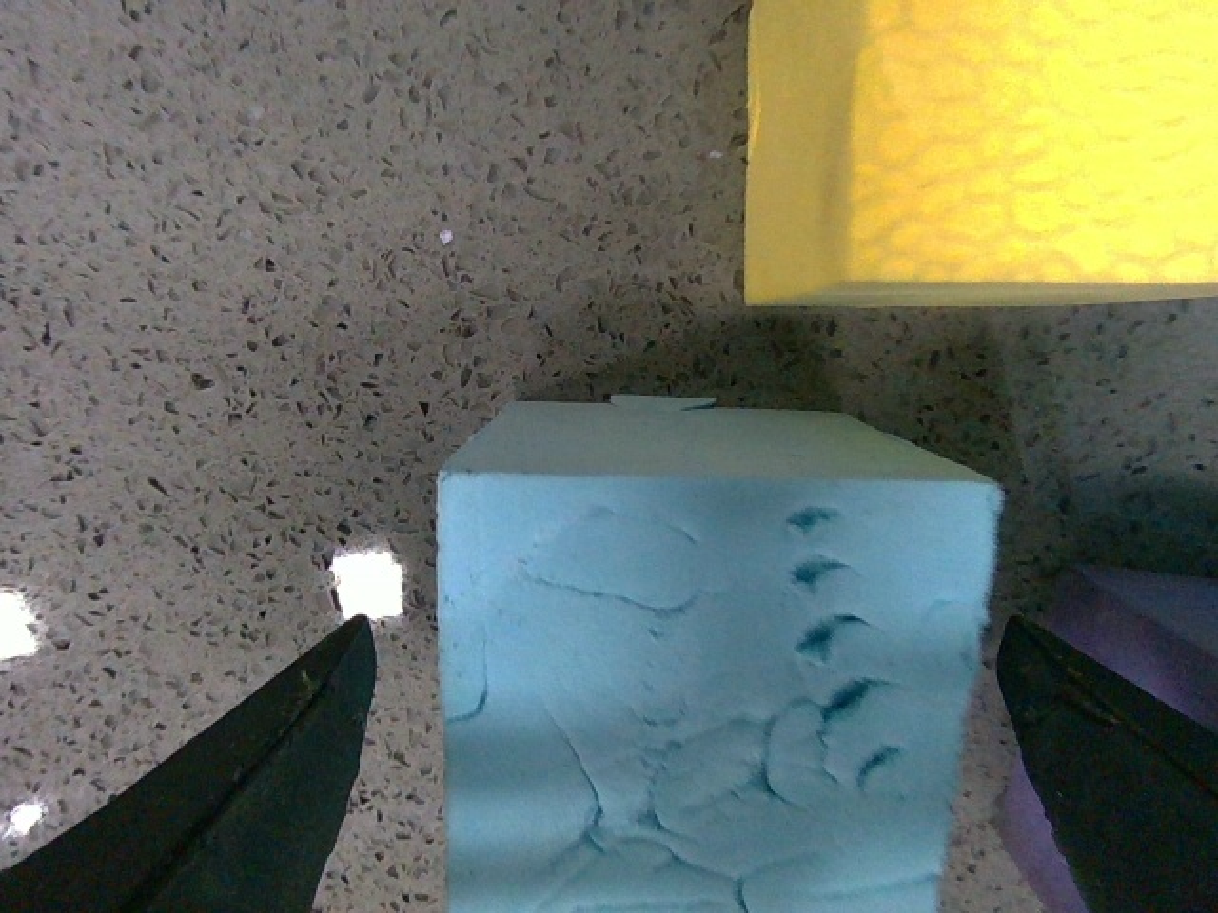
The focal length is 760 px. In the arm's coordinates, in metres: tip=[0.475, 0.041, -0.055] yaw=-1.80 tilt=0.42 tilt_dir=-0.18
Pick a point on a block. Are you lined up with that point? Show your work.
Block: at (712, 613)
Going straight down, the gripper lands at: (669, 635)
Gap right in the image ≈ 0.003 m
Gap up in the image ≈ 0.011 m
Image right, in the arm's axes = (cos(yaw), sin(yaw)) = (cos(-1.80), sin(-1.80)) = (-0.227, -0.974)
Image up, in the arm's axes = (-sin(yaw), cos(yaw)) = (0.974, -0.227)
Move = gap right · image right + gap up · image up = 0.003 · (-0.227, -0.974) + 0.011 · (0.974, -0.227) = (0.010, -0.005) m
New position = tip + move = (0.475, 0.041) + (0.010, -0.005) = (0.485, 0.036) m
Distance to move = √(0.010² + (-0.005)²) = 0.011 m
Lined up (within 0.02 m)? 0.011 < 0.02, so yes
